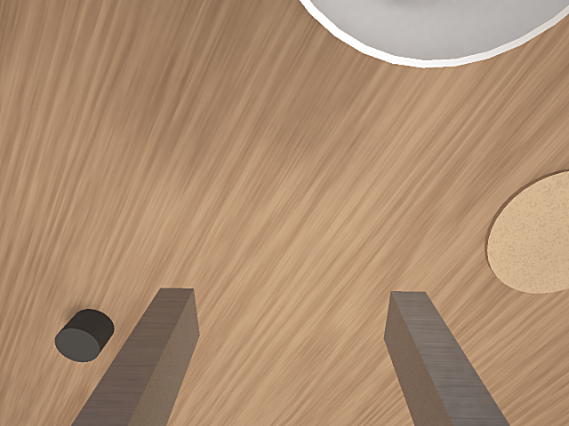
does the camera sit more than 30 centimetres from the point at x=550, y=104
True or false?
False
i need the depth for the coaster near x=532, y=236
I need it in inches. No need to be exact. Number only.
9
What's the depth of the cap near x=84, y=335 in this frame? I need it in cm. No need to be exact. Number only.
25
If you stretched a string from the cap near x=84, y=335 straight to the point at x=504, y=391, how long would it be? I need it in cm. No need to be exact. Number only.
37
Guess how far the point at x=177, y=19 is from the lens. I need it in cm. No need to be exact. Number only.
19
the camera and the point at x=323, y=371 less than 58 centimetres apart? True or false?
True
